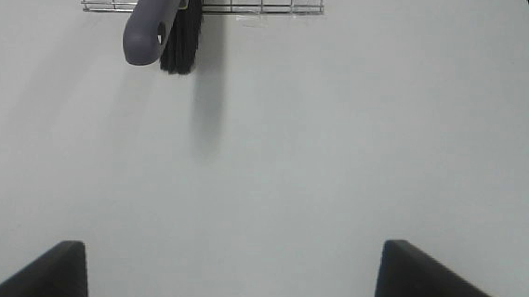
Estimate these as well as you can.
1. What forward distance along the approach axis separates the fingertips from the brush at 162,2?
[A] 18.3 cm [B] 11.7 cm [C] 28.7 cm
[C] 28.7 cm
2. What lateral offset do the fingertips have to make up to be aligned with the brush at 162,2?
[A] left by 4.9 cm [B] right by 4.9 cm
[A] left by 4.9 cm
